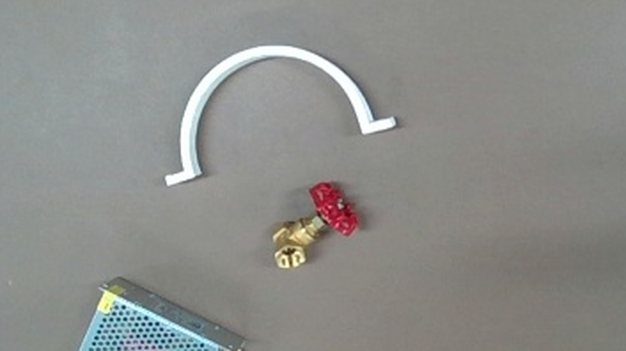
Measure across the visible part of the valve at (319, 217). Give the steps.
Physical size ≈ 7.4 cm
Edge pixels: (274, 246), (346, 201)
Size in the image = sqrt((346 - 274)^2 + (246 - 201)^2) = 85 px
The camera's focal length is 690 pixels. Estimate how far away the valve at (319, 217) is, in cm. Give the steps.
Depth = focal length * physical size / size in the image = 690 * 7.4 / 85 = 60.1 cm
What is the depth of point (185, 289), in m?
0.619
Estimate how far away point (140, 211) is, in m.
0.610
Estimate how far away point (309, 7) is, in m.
0.580
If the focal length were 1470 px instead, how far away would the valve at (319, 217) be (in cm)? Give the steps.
Depth = focal length * physical size / size in the image = 1470 * 7.4 / 85 = 128.0 cm
